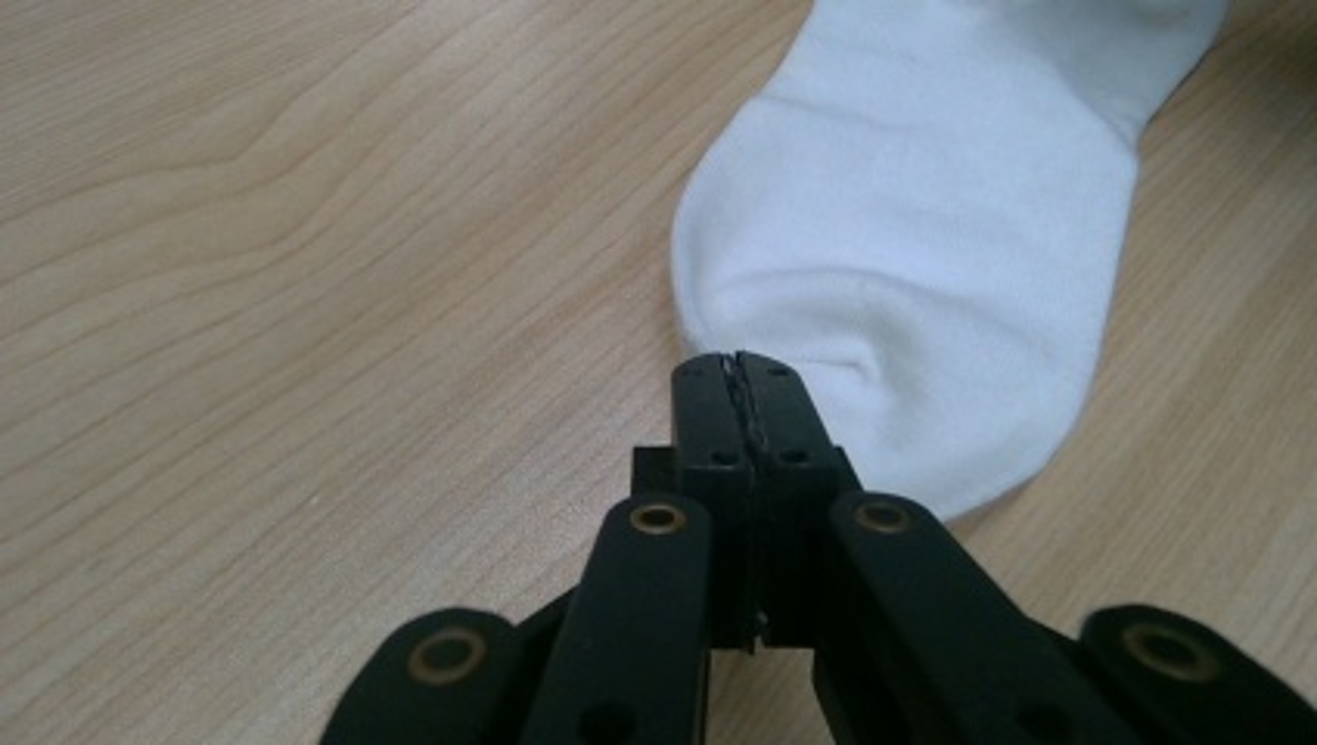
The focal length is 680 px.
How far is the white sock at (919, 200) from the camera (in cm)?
13.5
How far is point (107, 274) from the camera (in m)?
0.125
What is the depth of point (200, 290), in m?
0.125
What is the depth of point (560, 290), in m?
0.129
